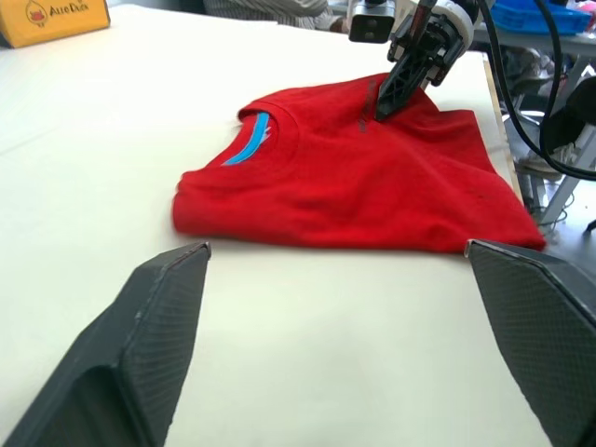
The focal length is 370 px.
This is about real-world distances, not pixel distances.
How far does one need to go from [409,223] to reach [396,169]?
58 mm

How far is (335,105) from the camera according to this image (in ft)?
1.172

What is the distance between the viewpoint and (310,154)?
300 millimetres

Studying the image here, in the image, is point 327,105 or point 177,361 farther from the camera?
point 327,105

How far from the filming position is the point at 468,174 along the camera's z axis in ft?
0.962

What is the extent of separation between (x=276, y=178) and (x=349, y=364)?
0.492 ft

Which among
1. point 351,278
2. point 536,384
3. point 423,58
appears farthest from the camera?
point 423,58

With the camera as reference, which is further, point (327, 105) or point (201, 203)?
point (327, 105)

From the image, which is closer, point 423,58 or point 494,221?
point 494,221

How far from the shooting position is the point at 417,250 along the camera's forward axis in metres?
0.221

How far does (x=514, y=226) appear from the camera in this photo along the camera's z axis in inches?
9.75

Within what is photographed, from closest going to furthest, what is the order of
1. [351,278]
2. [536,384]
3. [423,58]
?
1. [536,384]
2. [351,278]
3. [423,58]

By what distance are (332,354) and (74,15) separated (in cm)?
71.8

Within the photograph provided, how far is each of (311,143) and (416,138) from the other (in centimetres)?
10.5

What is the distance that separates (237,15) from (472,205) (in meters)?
0.919

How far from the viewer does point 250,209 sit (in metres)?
0.234

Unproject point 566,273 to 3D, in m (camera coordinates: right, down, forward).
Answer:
(0.051, 0.010, 0.069)

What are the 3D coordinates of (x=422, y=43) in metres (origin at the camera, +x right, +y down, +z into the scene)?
(0.116, -0.167, 0.338)

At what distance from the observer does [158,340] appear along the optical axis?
0.213ft

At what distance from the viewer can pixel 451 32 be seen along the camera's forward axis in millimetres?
332

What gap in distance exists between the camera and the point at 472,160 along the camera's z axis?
12.68 inches

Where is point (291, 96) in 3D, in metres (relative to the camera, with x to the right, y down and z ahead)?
(-0.006, -0.134, 0.387)
